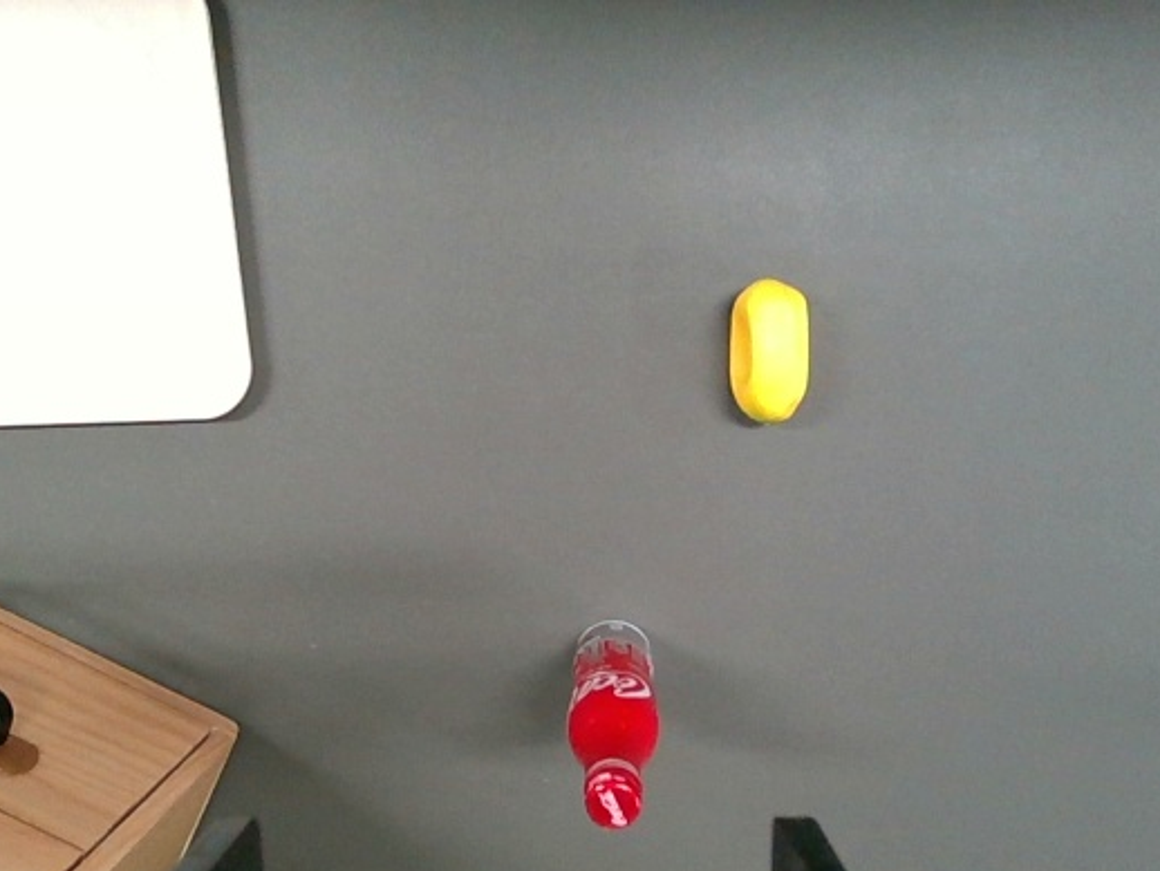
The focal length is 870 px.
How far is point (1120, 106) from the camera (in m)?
0.496
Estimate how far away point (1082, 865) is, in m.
0.617
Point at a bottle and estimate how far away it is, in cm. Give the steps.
Position in the image: (612, 722)
Edge pixels: (569, 724), (657, 724)
Apparent size = 657 - 569 = 88 px
True size ~ 4.8 cm
Depth = focal length * true size / apparent size = 870 * 4.8 / 88 = 47.5 cm
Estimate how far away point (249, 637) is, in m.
0.600
